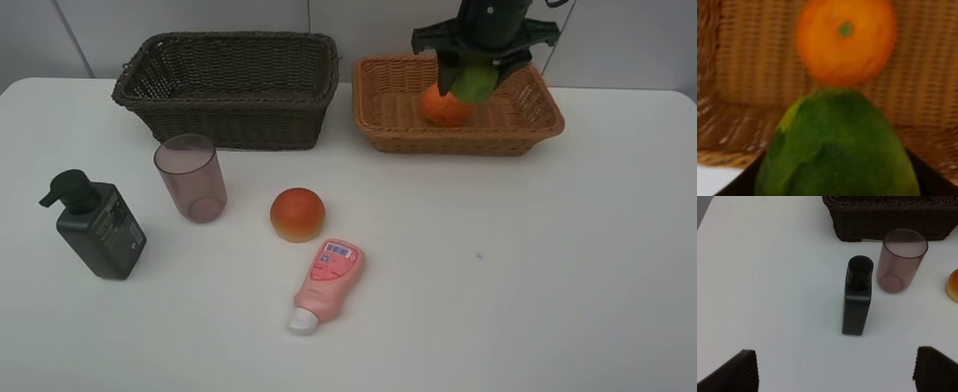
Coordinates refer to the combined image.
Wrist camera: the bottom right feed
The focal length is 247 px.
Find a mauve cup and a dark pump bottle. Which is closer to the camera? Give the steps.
Mauve cup: at (901, 259), depth ≈ 36.1 cm
Dark pump bottle: at (858, 296), depth ≈ 31.3 cm
Comparison: 31.3 < 36.1
Answer: dark pump bottle
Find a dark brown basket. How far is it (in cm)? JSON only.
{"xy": [889, 216], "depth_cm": 44.5}
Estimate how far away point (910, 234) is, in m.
0.39
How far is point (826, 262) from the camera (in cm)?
47.6
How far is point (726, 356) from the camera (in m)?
0.36
